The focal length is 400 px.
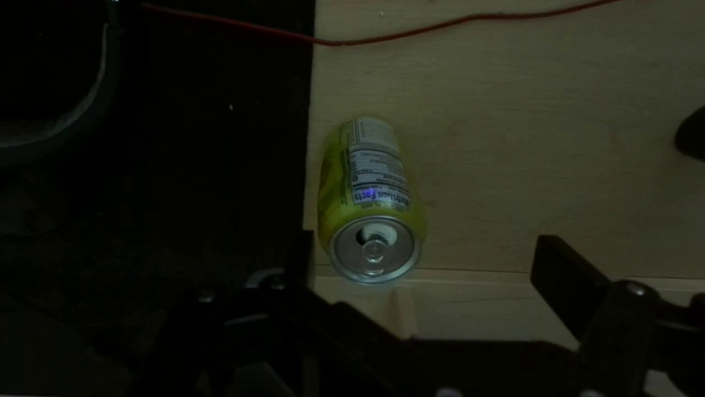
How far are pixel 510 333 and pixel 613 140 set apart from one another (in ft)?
0.765

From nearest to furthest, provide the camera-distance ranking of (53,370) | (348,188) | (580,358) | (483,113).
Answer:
(580,358)
(348,188)
(483,113)
(53,370)

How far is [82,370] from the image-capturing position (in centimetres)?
46.5

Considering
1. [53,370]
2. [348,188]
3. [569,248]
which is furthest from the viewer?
[53,370]

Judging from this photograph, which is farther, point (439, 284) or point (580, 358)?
point (439, 284)

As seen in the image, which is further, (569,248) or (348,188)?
(348,188)

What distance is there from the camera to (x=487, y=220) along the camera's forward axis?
37.5 centimetres

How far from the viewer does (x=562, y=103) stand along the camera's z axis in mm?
307

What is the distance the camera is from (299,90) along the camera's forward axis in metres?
0.304

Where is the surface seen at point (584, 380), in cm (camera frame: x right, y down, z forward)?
(4.2, 3.2, 7.3)

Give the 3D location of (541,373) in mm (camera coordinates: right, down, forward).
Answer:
(40, 36, 85)

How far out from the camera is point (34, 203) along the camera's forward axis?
33.2cm

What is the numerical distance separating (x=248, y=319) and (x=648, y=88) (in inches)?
13.12

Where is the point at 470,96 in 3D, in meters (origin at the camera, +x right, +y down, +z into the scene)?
(0.088, -0.078, 0.303)

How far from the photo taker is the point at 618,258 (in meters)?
0.404

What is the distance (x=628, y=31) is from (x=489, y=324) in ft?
0.980

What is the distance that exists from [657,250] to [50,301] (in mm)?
608

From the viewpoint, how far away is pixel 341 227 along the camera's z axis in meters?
0.227

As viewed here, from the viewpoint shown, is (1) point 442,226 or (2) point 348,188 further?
(1) point 442,226

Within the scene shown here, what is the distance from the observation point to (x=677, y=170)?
34.2cm

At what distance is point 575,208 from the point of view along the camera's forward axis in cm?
36.6

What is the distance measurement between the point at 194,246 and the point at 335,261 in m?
0.201

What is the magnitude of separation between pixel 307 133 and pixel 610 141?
0.801ft
